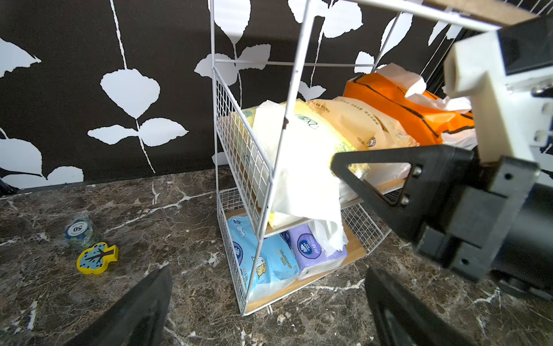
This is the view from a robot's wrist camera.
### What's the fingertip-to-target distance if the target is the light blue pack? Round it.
Approximately 0.27 metres.

